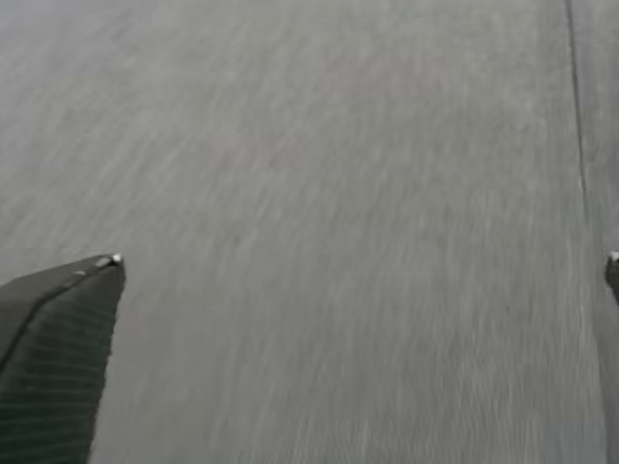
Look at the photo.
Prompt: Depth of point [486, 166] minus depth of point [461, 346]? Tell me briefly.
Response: Point [486, 166] is farther by 43 mm.

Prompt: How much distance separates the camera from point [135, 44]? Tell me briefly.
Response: 232 mm.

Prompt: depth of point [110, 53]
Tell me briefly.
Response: Maybe 228 mm.

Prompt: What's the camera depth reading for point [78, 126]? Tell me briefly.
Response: Roughly 201 mm.

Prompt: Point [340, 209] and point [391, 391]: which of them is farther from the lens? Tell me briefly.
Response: The farther one is point [340, 209].

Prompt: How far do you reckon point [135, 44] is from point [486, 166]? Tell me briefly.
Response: About 120 mm, straight-line.

